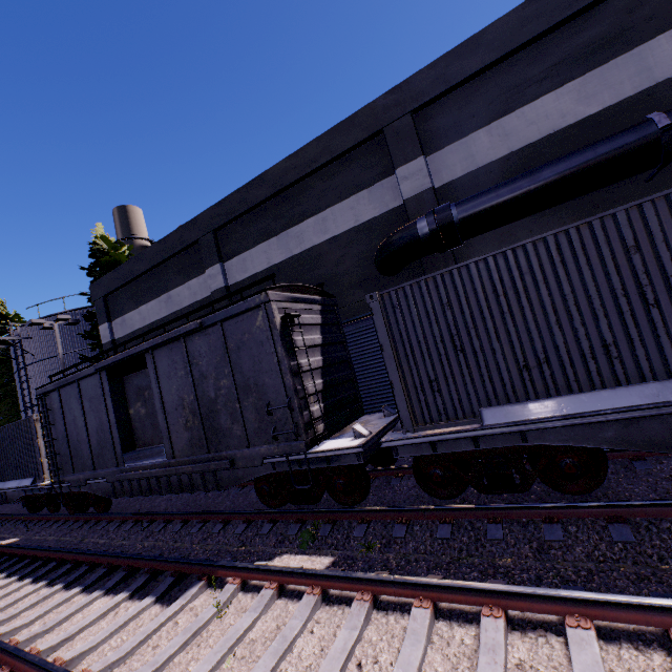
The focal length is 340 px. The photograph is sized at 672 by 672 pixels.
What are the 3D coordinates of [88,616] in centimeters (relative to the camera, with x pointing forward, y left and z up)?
(551, 406, -461)

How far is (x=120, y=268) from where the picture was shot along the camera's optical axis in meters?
17.7

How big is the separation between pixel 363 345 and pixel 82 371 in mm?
9084

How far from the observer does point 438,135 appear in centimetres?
1017

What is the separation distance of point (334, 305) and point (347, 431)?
3514 millimetres

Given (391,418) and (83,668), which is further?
(391,418)

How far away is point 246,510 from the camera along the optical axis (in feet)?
26.1

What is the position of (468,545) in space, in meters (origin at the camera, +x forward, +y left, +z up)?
(5.04, -1.99, -3.14)

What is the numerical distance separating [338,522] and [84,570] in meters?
5.69

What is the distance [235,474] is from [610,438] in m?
7.21

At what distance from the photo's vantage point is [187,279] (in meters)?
15.7

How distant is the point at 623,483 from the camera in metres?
5.47

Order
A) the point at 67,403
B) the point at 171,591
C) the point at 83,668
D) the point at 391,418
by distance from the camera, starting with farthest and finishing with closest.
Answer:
the point at 67,403, the point at 391,418, the point at 171,591, the point at 83,668

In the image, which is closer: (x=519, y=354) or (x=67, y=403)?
(x=519, y=354)

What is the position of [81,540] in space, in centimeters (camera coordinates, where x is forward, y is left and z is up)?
(1012, 767, -615)

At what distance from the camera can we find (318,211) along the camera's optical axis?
40.1ft

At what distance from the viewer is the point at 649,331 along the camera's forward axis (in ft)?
14.8

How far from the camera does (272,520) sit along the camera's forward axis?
7.41m

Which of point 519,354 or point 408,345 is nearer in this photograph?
point 519,354

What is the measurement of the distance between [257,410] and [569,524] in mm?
5726

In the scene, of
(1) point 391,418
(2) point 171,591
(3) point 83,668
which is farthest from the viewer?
(1) point 391,418

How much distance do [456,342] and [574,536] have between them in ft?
10.1

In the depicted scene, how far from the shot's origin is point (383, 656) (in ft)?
11.4
